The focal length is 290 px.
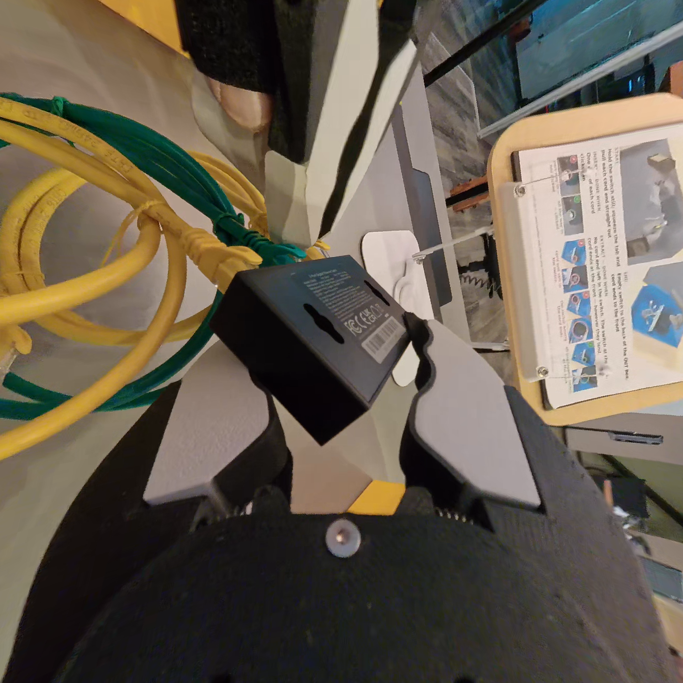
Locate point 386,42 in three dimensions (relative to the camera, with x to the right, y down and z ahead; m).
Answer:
(0.016, -0.104, 0.100)

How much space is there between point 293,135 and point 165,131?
0.658ft

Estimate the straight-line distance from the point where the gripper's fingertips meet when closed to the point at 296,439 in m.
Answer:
0.18

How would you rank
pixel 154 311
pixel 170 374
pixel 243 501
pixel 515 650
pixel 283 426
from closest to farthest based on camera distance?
pixel 515 650 < pixel 243 501 < pixel 170 374 < pixel 154 311 < pixel 283 426

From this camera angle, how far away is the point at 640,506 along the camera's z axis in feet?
7.05

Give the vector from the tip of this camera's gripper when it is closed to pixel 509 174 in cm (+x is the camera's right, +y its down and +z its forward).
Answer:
(17.9, -16.8, 16.2)

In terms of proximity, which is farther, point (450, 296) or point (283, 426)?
point (450, 296)

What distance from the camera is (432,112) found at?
2.41 metres

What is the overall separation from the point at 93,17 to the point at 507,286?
0.40m

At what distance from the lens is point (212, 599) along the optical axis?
0.04 m

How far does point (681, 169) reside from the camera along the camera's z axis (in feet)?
1.02

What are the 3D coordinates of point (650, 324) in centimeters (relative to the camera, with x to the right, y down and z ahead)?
(35.3, -1.9, 32.7)

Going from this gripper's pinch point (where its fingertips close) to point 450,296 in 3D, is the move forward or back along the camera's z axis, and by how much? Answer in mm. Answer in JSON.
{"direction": "forward", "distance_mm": 457}

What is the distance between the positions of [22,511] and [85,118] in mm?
191

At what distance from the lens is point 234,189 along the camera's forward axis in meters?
0.16

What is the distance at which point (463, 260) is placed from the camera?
272.5cm

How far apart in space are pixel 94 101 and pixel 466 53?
184.2 cm

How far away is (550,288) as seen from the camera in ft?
1.03

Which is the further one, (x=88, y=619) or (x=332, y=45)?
(x=332, y=45)

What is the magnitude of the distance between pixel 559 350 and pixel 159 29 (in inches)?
17.91

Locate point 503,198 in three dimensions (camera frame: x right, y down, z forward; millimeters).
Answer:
(169, -149, 299)

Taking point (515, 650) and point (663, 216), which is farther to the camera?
point (663, 216)

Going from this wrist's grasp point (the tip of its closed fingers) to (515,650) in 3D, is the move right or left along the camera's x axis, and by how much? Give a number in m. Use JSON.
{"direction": "right", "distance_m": 0.023}

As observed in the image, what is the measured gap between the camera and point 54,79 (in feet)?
0.56

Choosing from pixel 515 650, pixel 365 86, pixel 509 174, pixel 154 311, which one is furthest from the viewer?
pixel 509 174

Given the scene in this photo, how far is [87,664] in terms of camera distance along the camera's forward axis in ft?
0.12
